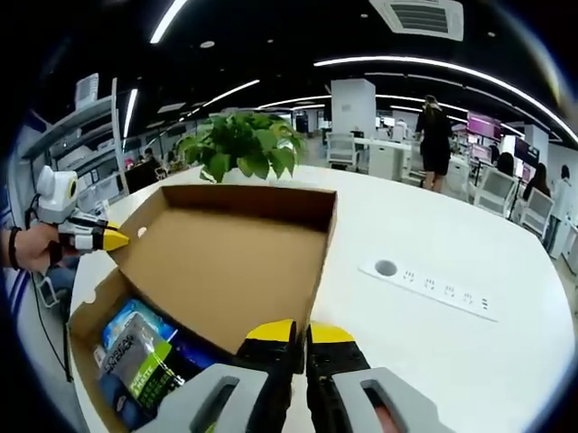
1. delta depth the white socket strip at (433, 284) vs the table at (433, 362) in centimetres? Format: JSON
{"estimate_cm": 11.2}
2. From where this photo was taken, how far away is the potted green plant at (238, 144) in centimetres? Format: JSON
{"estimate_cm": 43.8}
3. Work out how much farther the spot at (358, 90) lies from the camera than the spot at (242, 237) does. Measure in centimetres. Format: JSON
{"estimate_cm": 390.6}
